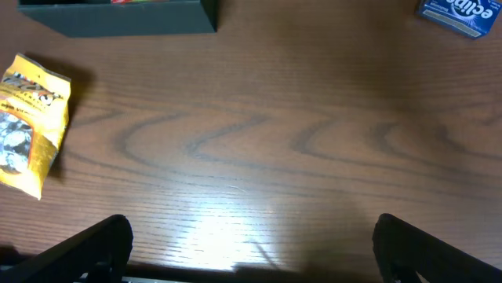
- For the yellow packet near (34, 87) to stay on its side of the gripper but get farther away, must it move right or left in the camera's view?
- left
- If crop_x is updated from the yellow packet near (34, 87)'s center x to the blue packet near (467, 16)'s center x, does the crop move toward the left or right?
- right
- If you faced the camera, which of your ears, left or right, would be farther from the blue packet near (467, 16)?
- right
